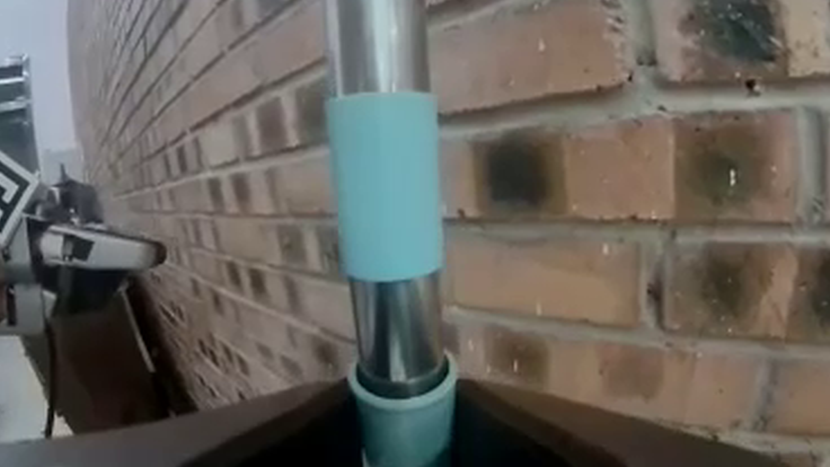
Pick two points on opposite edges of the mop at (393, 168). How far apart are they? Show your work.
Physical size ≈ 2.3 cm
Endpoints: (333, 173), (436, 165)
Apparent size = sqrt((436 - 333)^2 + (173 - 165)^2) = 103 px
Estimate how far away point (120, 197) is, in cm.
106.3
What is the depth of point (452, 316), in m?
0.228
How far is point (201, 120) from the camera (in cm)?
40.5
